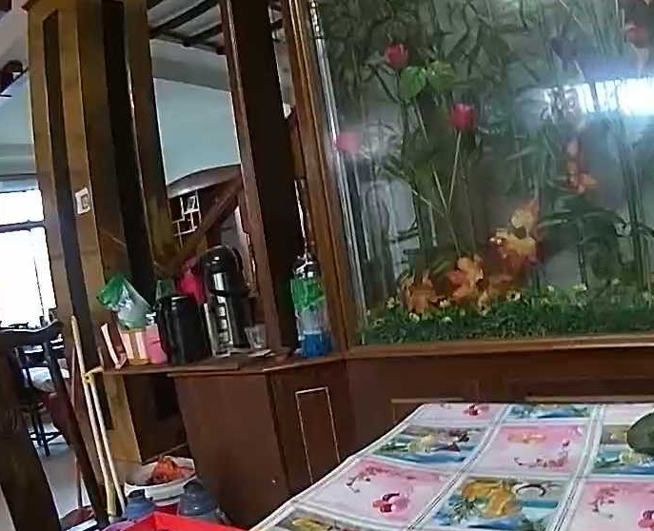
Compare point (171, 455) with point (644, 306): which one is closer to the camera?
point (644, 306)
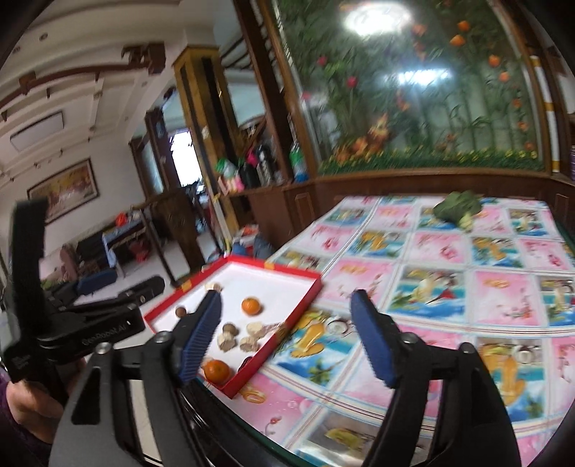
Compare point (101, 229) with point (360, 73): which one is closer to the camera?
point (360, 73)
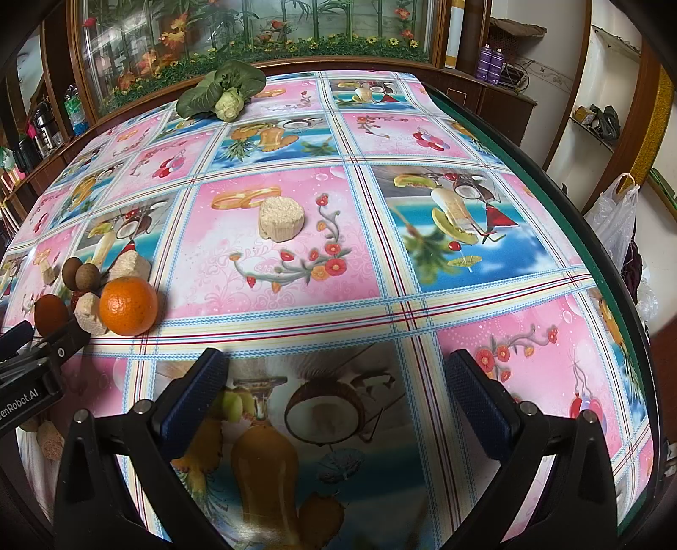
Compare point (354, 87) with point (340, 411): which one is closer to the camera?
point (340, 411)
